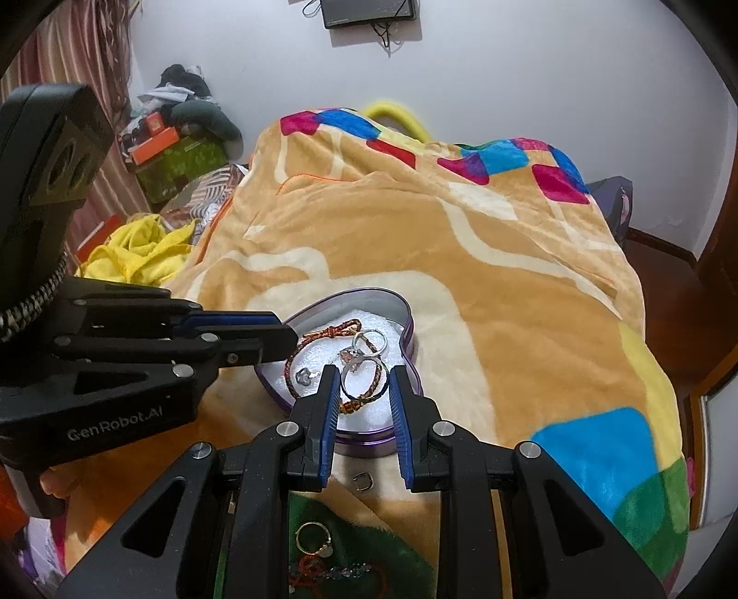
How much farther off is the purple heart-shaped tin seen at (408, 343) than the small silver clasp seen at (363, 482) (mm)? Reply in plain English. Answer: The offset in depth of the purple heart-shaped tin seen at (408, 343) relative to the small silver clasp seen at (363, 482) is 38 millimetres.
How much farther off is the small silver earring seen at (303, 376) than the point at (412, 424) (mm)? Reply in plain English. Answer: The offset in depth of the small silver earring seen at (303, 376) relative to the point at (412, 424) is 77 millimetres.
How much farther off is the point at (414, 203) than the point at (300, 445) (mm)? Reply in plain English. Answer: The offset in depth of the point at (414, 203) relative to the point at (300, 445) is 185 millimetres.
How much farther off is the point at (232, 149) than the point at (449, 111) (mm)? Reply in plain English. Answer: The offset in depth of the point at (232, 149) relative to the point at (449, 111) is 463 millimetres.
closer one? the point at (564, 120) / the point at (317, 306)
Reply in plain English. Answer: Of the point at (564, 120) and the point at (317, 306), the camera is closer to the point at (317, 306).
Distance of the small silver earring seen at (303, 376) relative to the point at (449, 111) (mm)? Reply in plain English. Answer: The segment joining the point at (449, 111) and the small silver earring seen at (303, 376) has a length of 1337 millimetres.
